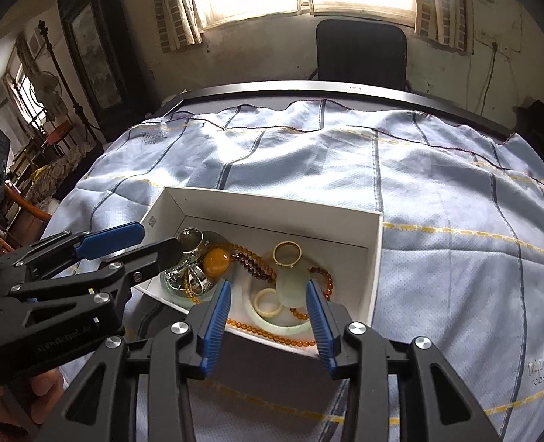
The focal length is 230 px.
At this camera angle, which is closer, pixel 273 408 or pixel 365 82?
pixel 273 408

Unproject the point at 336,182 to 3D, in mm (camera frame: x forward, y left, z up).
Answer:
(230, -68, 40)

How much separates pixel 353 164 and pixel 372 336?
21.5cm

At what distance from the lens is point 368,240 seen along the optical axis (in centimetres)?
15.9

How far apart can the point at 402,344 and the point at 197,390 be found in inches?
5.53

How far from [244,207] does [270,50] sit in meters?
1.170

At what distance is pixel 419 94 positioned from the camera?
846 millimetres

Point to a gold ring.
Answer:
(287, 253)

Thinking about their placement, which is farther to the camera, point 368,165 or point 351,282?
point 368,165

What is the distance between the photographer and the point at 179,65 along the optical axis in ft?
3.567

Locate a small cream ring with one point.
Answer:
[268, 307]

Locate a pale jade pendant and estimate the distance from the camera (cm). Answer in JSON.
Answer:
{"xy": [292, 283], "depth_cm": 15.5}

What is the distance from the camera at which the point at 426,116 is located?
0.297 m

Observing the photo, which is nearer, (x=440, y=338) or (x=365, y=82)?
(x=440, y=338)

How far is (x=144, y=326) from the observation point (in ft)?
0.512

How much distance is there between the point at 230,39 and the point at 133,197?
1.173 m

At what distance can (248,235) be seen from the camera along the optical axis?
197 mm

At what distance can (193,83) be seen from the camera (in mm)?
1189

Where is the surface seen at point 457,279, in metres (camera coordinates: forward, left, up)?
(0.131, -0.147, -0.044)

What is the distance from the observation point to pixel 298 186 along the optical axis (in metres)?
0.232
